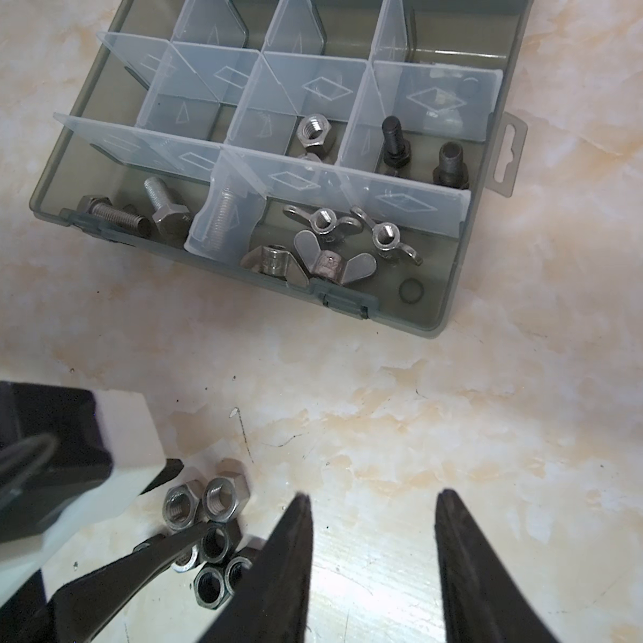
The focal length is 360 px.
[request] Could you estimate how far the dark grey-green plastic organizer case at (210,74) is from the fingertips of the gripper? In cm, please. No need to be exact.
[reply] 29 centimetres.
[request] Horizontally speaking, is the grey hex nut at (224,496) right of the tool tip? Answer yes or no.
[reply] No.
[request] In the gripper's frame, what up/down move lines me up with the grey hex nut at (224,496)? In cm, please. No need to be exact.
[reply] Down by 11 centimetres.
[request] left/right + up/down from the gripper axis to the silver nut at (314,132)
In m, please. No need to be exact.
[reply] Left by 0.04 metres, up by 0.07 metres.
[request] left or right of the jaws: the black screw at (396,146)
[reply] Right.
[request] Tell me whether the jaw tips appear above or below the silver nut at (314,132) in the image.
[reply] Below.
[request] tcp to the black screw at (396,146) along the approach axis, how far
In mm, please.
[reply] 185 millimetres.
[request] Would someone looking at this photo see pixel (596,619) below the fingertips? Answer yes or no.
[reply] Yes.
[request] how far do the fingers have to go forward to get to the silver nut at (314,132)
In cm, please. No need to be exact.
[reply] 23 centimetres.
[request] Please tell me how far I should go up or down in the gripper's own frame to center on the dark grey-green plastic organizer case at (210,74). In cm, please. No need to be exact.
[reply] Up by 11 centimetres.
